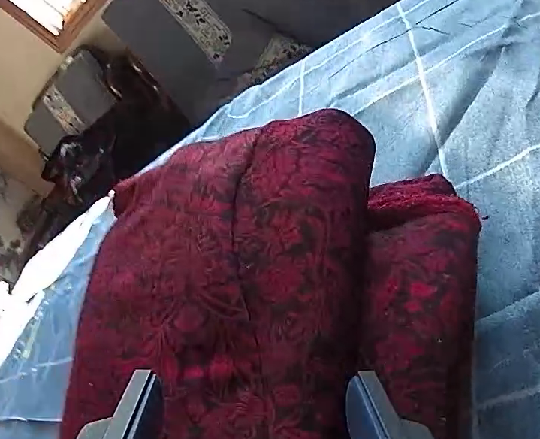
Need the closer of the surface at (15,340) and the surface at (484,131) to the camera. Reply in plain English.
The surface at (484,131).

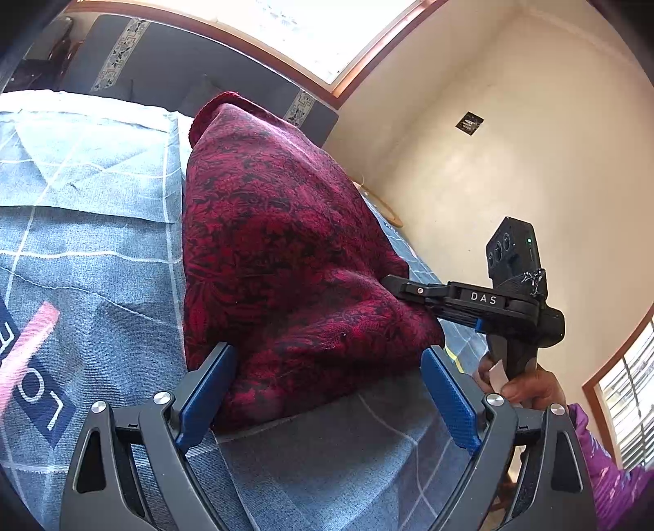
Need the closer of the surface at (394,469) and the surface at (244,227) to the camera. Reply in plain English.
The surface at (244,227).

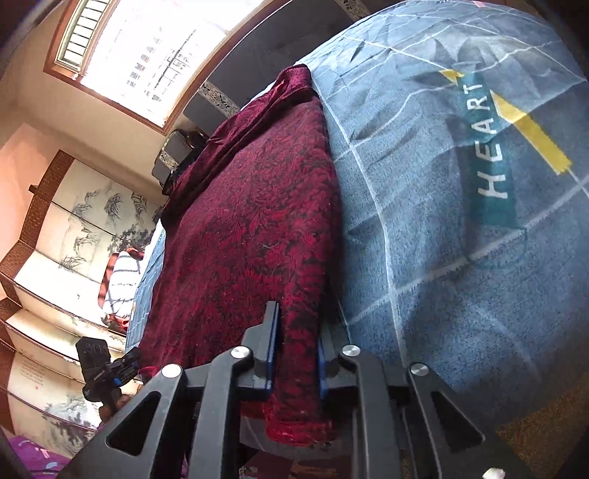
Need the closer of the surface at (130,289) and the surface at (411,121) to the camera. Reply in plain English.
The surface at (411,121).

